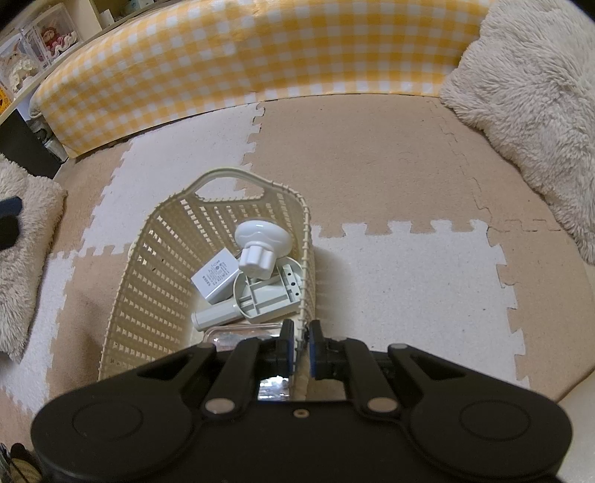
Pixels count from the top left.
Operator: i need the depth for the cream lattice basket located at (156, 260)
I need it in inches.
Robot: 8.2
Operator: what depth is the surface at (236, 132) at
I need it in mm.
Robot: 397
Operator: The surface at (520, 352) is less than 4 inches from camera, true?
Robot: No
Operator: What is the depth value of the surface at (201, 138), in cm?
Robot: 40.7
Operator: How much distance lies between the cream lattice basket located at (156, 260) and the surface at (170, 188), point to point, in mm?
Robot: 194
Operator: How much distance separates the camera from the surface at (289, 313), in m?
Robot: 0.242
